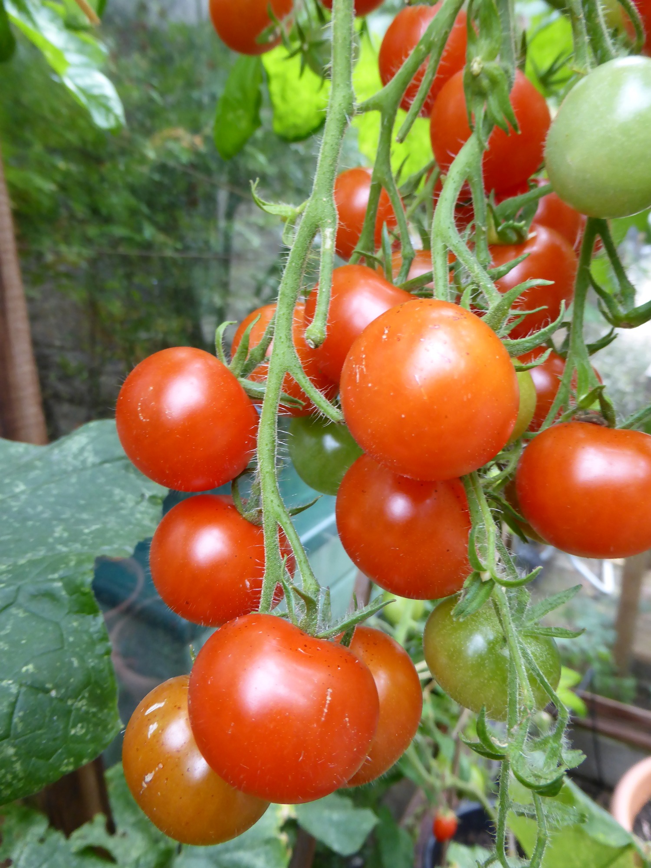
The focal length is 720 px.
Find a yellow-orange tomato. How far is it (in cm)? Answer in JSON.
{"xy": [179, 774], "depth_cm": 12.8}
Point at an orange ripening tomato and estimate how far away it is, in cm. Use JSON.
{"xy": [281, 709], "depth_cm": 10.9}
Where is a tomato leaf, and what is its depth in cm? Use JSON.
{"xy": [238, 106], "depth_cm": 27.2}
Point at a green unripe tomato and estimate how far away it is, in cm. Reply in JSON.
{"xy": [481, 659], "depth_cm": 13.7}
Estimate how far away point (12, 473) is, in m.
0.210
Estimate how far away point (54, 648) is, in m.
0.161
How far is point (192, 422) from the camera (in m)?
0.129
